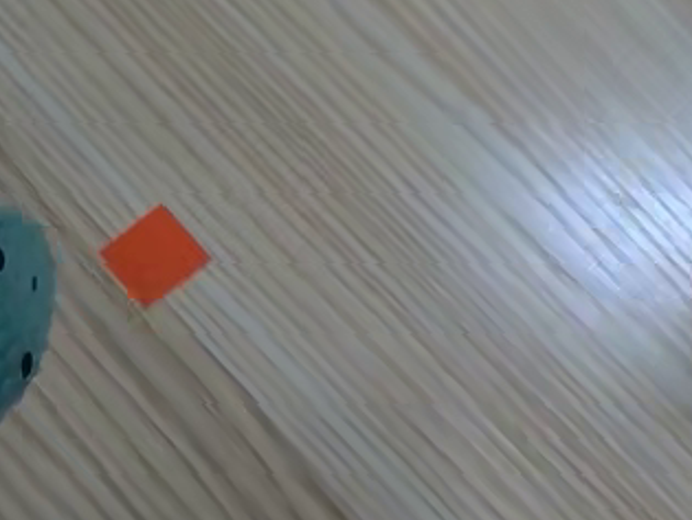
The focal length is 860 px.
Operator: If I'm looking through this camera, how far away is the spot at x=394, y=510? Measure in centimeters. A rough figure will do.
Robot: Around 22 cm.
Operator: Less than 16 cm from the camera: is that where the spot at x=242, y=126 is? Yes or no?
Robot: no
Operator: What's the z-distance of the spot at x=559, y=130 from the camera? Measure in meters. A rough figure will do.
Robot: Its depth is about 0.23 m.
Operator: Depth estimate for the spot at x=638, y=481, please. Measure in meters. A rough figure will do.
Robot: Depth: 0.22 m.
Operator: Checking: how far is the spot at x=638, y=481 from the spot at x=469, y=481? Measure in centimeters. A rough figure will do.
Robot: I get 4 cm.
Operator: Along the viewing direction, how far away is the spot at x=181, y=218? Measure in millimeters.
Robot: Depth: 224 mm.
